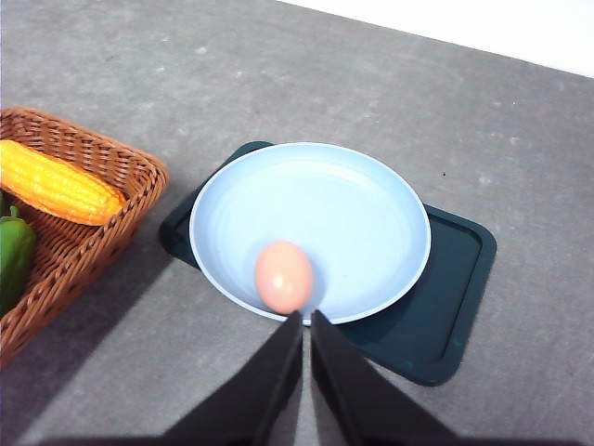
**Question:** Trimming a strip off just one side edge, which side, right or left, would you crop to cut out the yellow corn cob but keep the pinkish-brown egg at x=283, y=274?
**Answer:** left

**Question:** With y measured downward from the top of the image, whose center has the lower y number, the pinkish-brown egg at x=283, y=274 or the yellow corn cob?
**Answer:** the yellow corn cob

**Question:** If a person described the yellow corn cob as being to the left of the pinkish-brown egg at x=283, y=274 here, did they make an error?
**Answer:** no

